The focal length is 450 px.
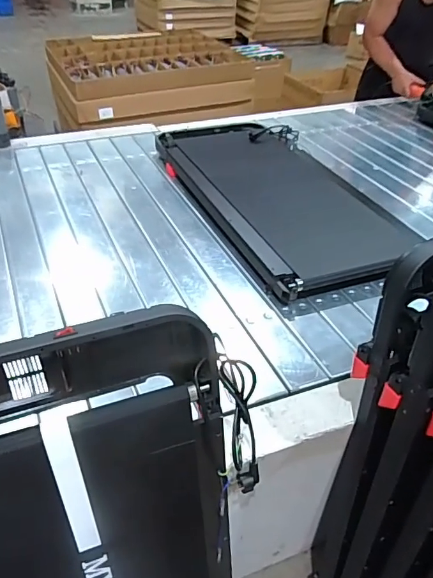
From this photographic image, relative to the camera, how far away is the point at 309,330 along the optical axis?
1.08 meters

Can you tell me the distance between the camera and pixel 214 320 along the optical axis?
107.9 centimetres

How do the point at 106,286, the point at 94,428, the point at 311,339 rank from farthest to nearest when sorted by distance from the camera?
1. the point at 106,286
2. the point at 311,339
3. the point at 94,428

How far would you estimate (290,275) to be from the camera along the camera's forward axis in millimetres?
1148

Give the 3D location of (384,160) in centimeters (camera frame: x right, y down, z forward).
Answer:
(64.4, -48.7, 188.5)

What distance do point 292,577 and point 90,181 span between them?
4.724ft

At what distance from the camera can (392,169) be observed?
5.908 feet

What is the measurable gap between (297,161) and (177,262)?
0.69 metres

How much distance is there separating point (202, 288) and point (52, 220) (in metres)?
0.59

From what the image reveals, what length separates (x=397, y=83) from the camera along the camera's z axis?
2.40 metres

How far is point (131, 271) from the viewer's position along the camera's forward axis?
123.1cm

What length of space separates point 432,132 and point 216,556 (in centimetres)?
196.8

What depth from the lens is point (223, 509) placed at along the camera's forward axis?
2.373 ft

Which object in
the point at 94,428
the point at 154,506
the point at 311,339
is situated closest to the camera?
the point at 94,428

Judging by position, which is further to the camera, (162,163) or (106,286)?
(162,163)

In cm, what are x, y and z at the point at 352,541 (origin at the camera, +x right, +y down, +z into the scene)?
(30.5, 57.0, 98.3)

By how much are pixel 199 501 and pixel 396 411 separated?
0.36 m

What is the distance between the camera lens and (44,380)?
59.8cm

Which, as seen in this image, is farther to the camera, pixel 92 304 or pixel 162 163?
pixel 162 163

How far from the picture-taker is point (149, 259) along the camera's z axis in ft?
4.16

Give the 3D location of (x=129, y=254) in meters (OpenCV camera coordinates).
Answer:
(-0.252, -0.093, 1.285)

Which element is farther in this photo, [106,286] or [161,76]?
[161,76]

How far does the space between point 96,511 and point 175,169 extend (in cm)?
125.8
